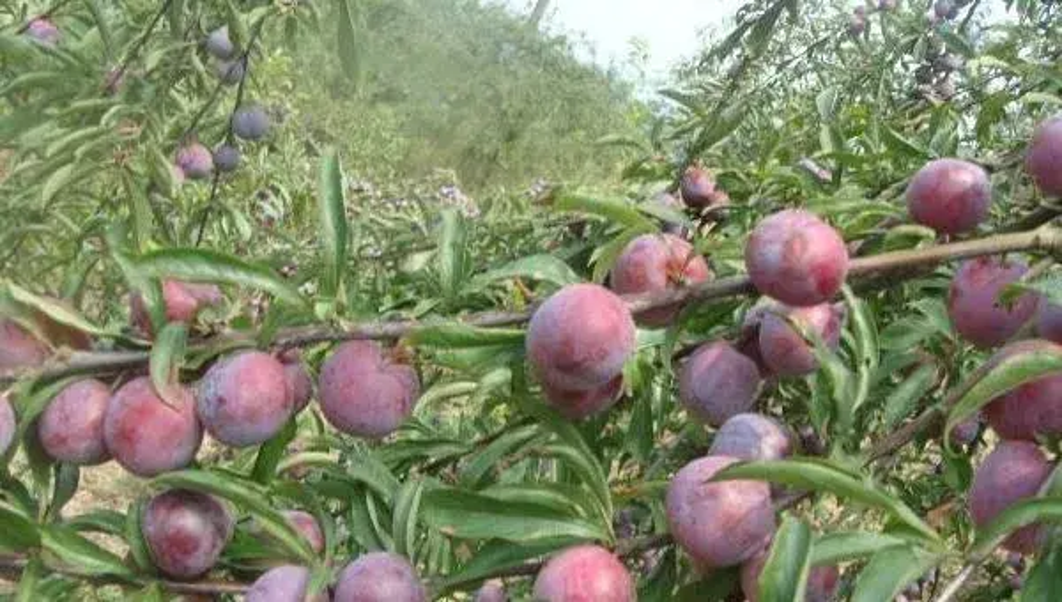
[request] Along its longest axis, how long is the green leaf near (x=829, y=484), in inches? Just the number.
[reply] 3.4
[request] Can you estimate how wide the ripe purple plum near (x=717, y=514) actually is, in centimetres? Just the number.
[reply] 4.6
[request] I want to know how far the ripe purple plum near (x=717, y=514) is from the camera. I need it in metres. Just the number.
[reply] 0.745
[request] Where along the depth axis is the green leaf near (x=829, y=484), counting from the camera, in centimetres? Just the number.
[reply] 70.6
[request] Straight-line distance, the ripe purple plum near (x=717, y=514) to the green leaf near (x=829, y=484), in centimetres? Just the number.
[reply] 5.7
